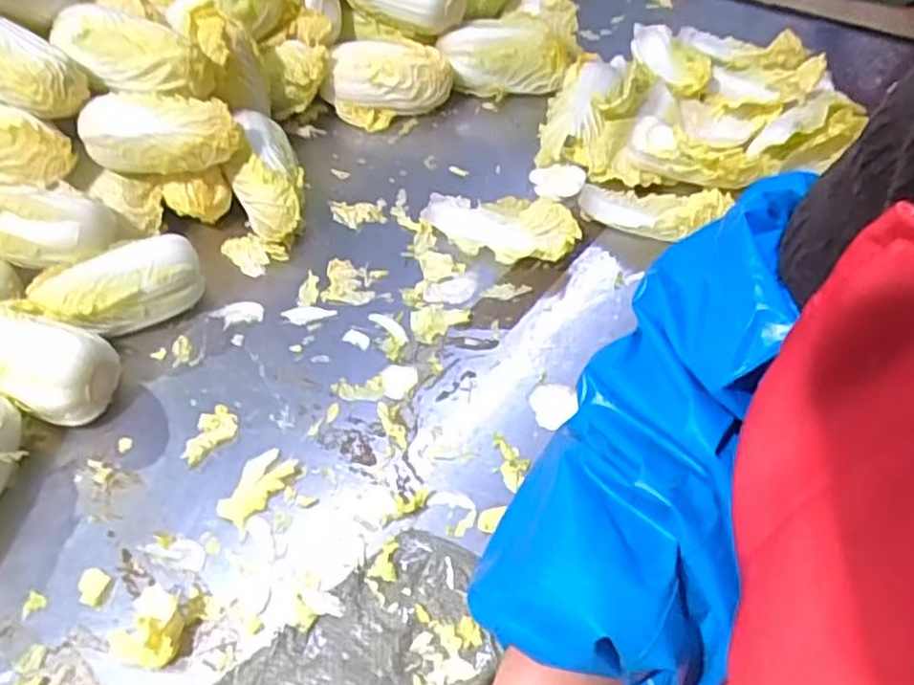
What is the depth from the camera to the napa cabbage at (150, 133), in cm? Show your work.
Edges: (76, 129), (244, 138)
Real size parallel to the image plane ≈ 14.4 cm
Size in pixels = √((244 - 76)² + (138 - 129)²) = 168 px
Focal length ≈ 760 px
Depth = focal length · real size / size in pixels = 760 · 14.4 / 168 = 65.1 cm
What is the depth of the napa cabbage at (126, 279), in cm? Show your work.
Edges: (44, 315), (198, 255)
Real size parallel to the image plane ≈ 13.6 cm
Size in pixels = √((198 - 44)² + (315 - 255)²) = 165 px
Depth = focal length · real size / size in pixels = 760 · 13.6 / 165 = 62.6 cm
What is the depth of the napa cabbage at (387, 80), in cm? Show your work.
Edges: (322, 85), (453, 85)
Real size parallel to the image plane ≈ 13.6 cm
Size in pixels = 453 - 322 = 131 px
Depth = focal length · real size / size in pixels = 760 · 13.6 / 131 = 78.9 cm
